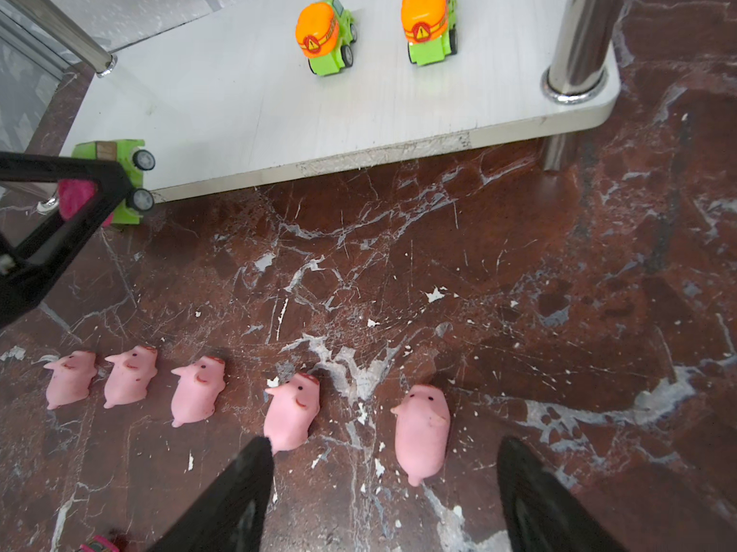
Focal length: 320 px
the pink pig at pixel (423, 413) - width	3.1 cm
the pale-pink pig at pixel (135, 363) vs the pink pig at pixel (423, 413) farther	the pale-pink pig
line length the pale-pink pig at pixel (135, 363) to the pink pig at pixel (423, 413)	25.0 cm
